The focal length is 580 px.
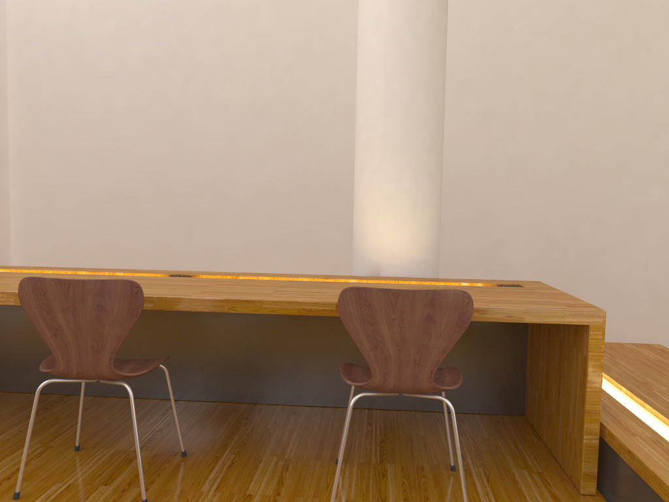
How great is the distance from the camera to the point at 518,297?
81.5 inches

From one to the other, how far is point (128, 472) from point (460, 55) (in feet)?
11.7

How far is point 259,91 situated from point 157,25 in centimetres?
93

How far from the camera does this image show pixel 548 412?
2253 millimetres

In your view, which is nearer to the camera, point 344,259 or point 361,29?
point 361,29

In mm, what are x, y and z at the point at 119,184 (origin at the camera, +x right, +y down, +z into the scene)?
(-1680, -523, 4522)

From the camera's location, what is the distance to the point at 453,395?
262cm

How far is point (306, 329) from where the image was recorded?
2651 mm

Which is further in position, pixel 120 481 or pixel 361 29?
pixel 361 29

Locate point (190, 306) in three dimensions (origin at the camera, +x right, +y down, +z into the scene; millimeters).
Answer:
(-481, 187, 1936)

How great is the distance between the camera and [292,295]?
202cm

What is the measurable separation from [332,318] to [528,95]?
2.59 meters

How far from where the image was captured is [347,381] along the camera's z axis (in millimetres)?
1758

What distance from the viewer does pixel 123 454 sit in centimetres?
212

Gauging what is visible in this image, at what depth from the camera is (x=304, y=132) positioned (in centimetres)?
438

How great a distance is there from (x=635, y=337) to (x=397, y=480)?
10.2 feet

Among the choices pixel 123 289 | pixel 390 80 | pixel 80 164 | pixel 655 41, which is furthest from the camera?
pixel 80 164

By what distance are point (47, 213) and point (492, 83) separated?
3570 mm

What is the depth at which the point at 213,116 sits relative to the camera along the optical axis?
443 cm

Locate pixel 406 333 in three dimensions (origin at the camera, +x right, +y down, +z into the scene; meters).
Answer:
(0.21, 0.24, 1.67)

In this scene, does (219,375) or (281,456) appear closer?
(281,456)

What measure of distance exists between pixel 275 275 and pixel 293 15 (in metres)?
2.55

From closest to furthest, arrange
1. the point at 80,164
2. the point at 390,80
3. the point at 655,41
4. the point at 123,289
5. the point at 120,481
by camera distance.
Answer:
1. the point at 123,289
2. the point at 120,481
3. the point at 390,80
4. the point at 655,41
5. the point at 80,164
